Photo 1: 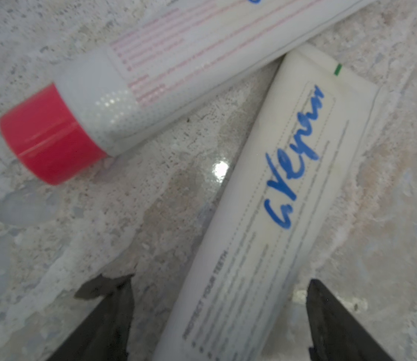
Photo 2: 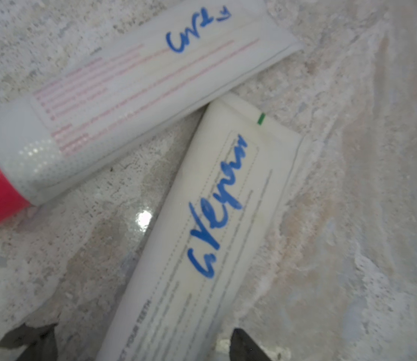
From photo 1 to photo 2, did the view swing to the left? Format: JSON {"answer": "no"}
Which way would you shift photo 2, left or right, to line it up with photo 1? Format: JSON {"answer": "right"}
